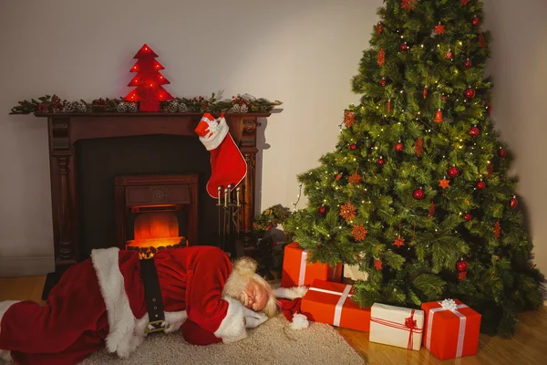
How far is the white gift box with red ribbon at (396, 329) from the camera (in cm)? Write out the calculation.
Endpoints: (369, 323), (423, 331)
True span ≈ 30.0 cm
Span in pixels = sqrt((423 - 369)^2 + (331 - 323)^2) = 55 px
Focal length ≈ 490 px
Distance = focal length * true span / span in pixels = 490 * 30.0 / 55 = 267.3 cm
